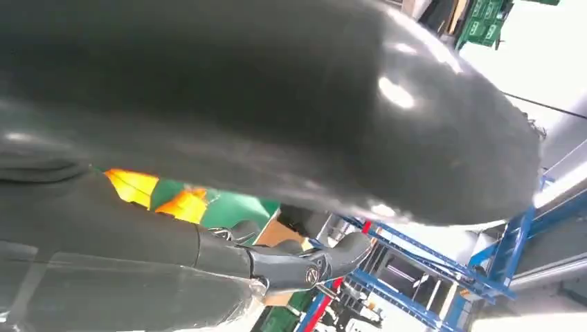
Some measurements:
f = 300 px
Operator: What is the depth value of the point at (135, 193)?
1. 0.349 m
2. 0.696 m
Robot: 1
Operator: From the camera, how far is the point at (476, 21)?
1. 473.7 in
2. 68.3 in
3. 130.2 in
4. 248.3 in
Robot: 3
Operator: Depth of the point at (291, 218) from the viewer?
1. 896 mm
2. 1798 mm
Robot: 1
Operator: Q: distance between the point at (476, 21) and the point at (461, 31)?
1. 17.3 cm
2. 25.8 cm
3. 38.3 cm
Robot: 1
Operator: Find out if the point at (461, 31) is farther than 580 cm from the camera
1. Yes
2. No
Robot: 2
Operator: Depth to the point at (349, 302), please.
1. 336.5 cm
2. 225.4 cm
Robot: 1
